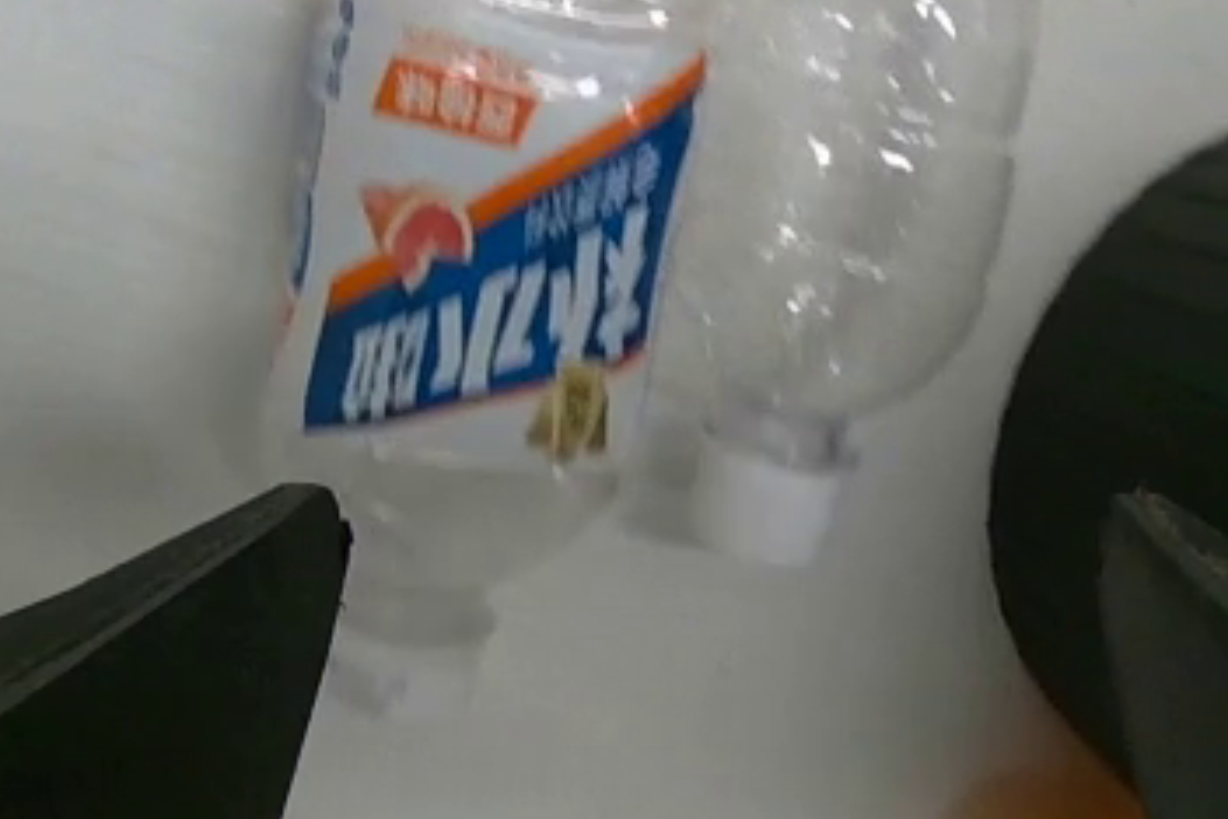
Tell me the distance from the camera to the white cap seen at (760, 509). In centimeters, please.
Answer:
26.6 centimeters
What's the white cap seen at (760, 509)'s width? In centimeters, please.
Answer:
2.7 centimeters
